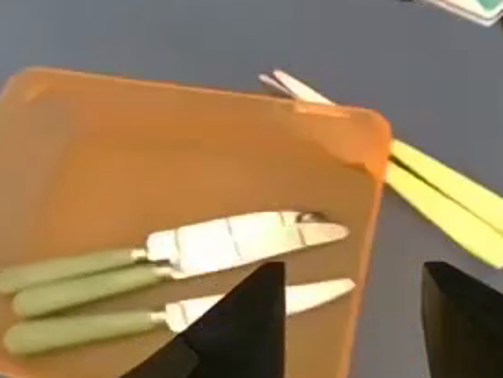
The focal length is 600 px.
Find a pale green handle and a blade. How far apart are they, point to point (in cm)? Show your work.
Pale green handle: at (67, 294), depth ≈ 38.1 cm
Blade: at (214, 246), depth ≈ 38.6 cm
Offset across the image ≈ 9.9 cm
Depth offset = 38.6 − 38.1 = 0.5 cm
Total distance = √(offset across the image² + depth offset²) = √(9.9² + 0.5²) = 9.9 cm
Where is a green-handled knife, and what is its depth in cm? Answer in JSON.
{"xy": [46, 334], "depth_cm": 37.1}
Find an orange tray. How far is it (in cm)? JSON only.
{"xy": [113, 159], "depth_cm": 43.1}
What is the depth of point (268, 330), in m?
0.08
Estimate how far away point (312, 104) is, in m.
0.36
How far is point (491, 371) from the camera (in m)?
0.08
